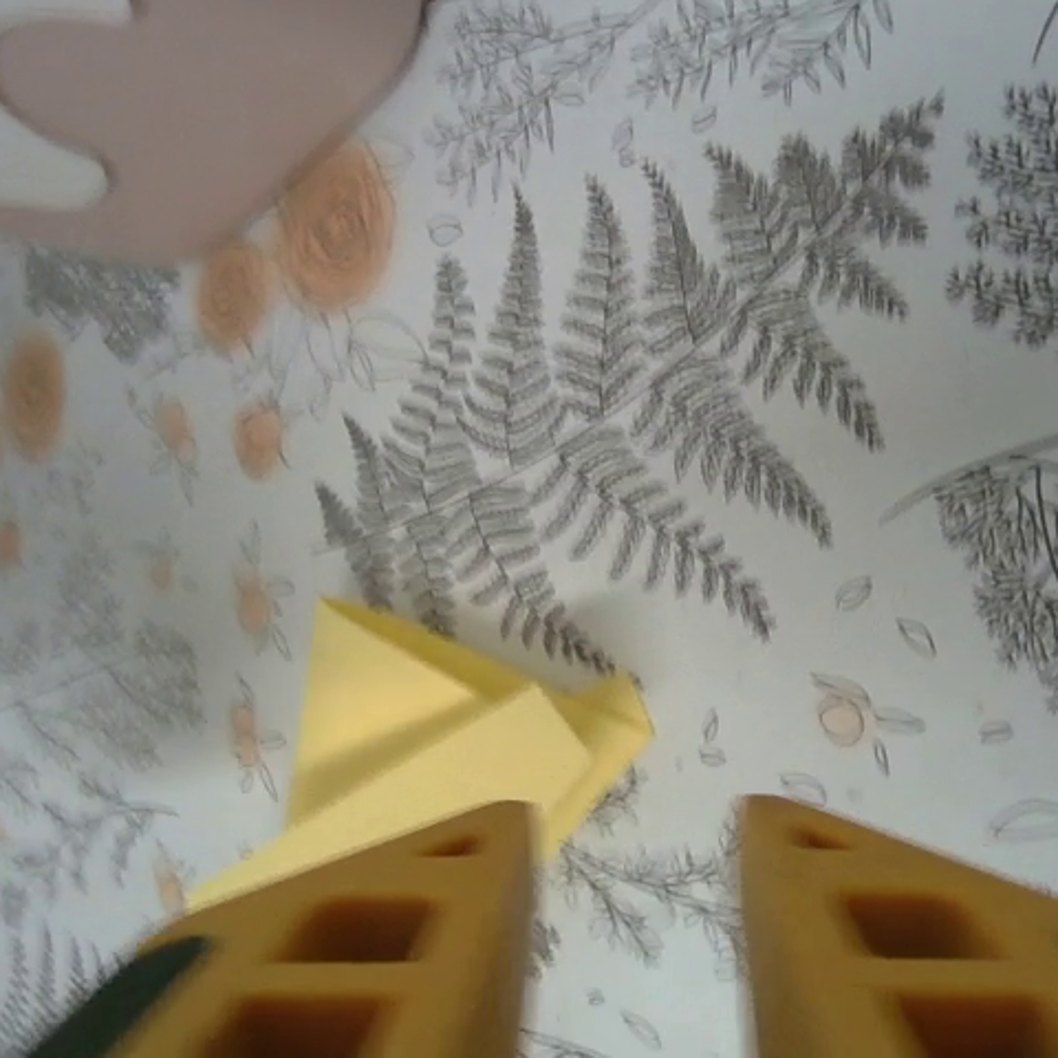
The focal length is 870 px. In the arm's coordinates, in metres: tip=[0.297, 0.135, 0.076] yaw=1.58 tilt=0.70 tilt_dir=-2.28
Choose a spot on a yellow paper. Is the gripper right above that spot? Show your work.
Yellow paper: at (514, 750)
Going straight down, the gripper lands at: (838, 722)
Gap right in the image: about -0.053 m
Gap up in the image: about -0.008 m
Image right, in the arm's axes = (cos(yaw), sin(yaw)) = (cos(1.58), sin(1.58)) = (-0.009, 1.000)
Image up, in the arm's axes = (-sin(yaw), cos(yaw)) = (-1.000, -0.009)
Move = gap right * image right + gap up * image up = -0.053 * (-0.009, 1.000) + (-0.008) * (-1.000, -0.009) = (0.008, -0.053) m
New position = tip + move = (0.297, 0.135) + (0.008, -0.053) = (0.305, 0.082) m
Length of the move = sqrt(0.008^2 + (-0.053)^2) = 0.054 m
Lined up (within 0.02 m)? 0.054 >= 0.02, so no
